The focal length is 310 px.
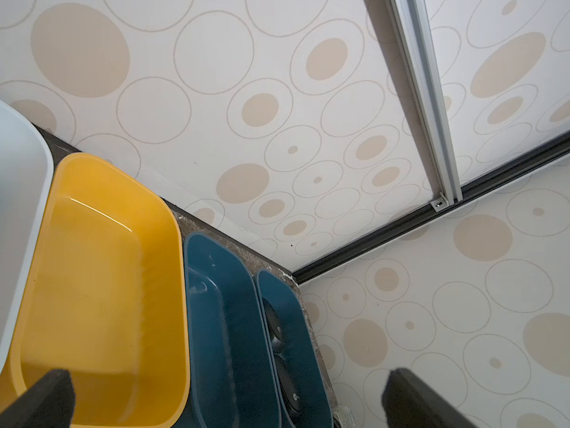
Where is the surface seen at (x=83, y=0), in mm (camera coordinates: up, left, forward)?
(210, 210, 290)

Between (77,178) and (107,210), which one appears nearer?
(77,178)

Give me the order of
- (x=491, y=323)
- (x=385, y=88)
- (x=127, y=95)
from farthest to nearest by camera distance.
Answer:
(x=491, y=323) > (x=385, y=88) > (x=127, y=95)

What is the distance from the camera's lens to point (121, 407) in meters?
0.28

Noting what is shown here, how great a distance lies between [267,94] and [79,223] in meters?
0.31

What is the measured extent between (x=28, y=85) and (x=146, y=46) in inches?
5.85

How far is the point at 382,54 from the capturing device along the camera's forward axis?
47.9 cm

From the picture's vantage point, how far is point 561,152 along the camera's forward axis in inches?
31.08

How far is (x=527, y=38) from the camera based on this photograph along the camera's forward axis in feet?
1.78

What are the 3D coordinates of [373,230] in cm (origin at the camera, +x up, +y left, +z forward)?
(-4.1, -22.3, 90.2)

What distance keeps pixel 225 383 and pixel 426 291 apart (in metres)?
0.57

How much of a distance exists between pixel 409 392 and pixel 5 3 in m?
0.43

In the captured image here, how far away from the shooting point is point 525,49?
55.9 cm

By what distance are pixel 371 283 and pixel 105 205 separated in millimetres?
712

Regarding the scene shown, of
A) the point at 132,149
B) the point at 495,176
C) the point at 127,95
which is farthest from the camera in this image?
the point at 495,176

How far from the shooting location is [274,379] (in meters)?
0.43

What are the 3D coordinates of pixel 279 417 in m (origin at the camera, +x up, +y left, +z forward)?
(-0.239, 0.011, 0.404)

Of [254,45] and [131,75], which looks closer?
[131,75]

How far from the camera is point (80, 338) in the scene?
26.9 centimetres

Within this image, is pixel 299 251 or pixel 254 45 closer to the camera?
pixel 254 45

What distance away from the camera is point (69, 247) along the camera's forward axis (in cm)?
29.7

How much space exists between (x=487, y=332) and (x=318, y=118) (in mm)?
567

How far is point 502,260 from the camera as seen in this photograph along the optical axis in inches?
30.93
